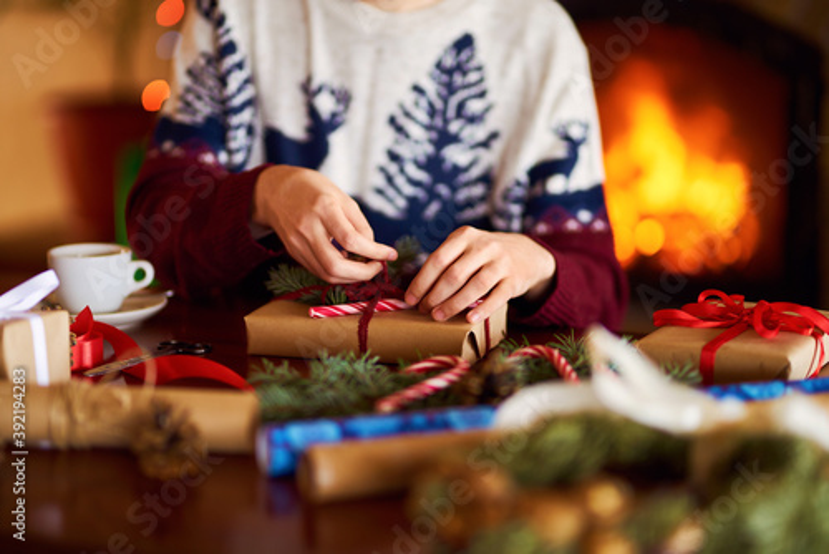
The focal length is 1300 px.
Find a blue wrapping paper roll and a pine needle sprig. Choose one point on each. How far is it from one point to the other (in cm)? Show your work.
Blue wrapping paper roll: at (352, 428), depth ≈ 91.6 cm
Pine needle sprig: at (334, 388), depth ≈ 101.9 cm
Offset across the image ≈ 2.7 cm
Depth offset = 101.9 - 91.6 = 10.3 cm
Distance = √(offset across the image² + depth offset²) = √(2.7² + 10.3²) = 10.6 cm
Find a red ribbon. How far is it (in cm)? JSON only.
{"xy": [131, 349], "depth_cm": 118.0}
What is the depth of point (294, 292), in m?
1.274
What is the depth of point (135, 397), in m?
0.966
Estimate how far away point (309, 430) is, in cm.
91.9
